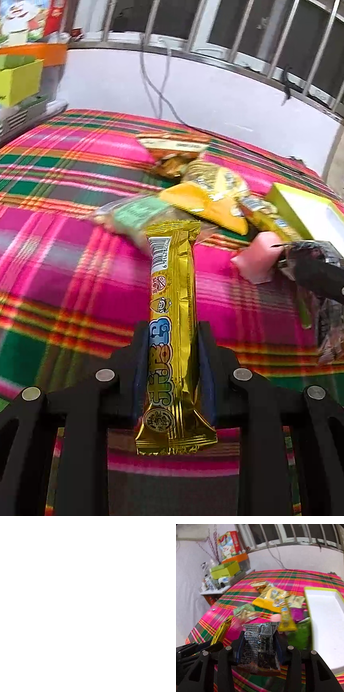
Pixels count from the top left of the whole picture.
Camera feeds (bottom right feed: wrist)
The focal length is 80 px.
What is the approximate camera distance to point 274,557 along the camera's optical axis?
667 millimetres

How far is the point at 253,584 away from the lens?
0.990ft

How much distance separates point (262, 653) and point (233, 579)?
2.114ft

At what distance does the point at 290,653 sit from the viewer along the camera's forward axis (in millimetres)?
67

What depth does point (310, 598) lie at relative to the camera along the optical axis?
0.24 meters

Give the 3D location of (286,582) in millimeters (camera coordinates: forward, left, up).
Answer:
(376, -136, 128)

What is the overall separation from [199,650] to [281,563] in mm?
846

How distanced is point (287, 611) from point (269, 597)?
84mm

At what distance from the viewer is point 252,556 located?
2.480ft

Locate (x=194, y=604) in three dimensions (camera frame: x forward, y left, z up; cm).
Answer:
(89.3, 97.6, 6.8)

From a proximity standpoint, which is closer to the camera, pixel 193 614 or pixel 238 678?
pixel 238 678

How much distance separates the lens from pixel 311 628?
14.2 cm

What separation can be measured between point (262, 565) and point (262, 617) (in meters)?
0.74

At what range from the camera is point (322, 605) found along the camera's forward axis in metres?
0.21

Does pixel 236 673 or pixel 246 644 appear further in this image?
pixel 236 673

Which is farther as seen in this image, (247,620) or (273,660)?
(247,620)

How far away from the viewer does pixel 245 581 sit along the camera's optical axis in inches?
20.92

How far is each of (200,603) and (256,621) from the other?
45.59 inches

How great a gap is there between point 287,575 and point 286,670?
48.0 centimetres

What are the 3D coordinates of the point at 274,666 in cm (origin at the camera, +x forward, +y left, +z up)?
(8.2, -2.0, -7.6)

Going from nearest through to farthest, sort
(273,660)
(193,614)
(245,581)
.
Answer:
(273,660), (245,581), (193,614)

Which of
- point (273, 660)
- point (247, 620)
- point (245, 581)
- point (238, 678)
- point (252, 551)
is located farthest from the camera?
point (252, 551)

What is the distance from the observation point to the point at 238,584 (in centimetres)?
53.7
